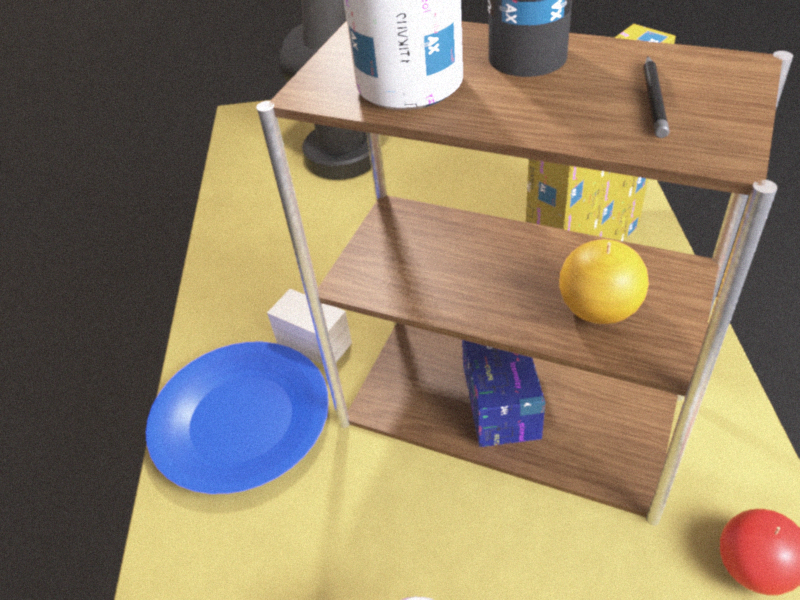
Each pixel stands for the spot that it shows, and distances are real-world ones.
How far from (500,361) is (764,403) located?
30.3cm

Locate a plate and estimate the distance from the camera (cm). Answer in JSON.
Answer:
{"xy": [237, 417], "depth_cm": 86.0}

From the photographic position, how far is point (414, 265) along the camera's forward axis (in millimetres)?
710

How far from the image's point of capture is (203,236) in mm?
1104

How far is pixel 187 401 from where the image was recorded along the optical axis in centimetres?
87.7

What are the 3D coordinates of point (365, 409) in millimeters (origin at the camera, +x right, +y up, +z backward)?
(-40, -127, -846)

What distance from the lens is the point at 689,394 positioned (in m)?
0.577

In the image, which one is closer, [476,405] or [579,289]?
[579,289]

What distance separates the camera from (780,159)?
7.244ft

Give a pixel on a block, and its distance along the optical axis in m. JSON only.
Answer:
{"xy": [300, 327], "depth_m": 0.876}

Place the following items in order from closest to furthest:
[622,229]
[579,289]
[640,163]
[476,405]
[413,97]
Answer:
[640,163], [413,97], [579,289], [476,405], [622,229]

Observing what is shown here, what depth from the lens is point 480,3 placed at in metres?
3.112

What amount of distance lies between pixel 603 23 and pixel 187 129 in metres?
1.663

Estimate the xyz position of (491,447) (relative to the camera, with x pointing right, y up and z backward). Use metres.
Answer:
(0.100, -0.161, -0.797)

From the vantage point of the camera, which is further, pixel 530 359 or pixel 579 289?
pixel 530 359

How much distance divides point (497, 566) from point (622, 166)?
42.9 cm

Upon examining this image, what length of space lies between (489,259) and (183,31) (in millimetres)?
2904

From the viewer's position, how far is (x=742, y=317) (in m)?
1.796

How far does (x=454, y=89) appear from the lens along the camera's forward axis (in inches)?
20.72
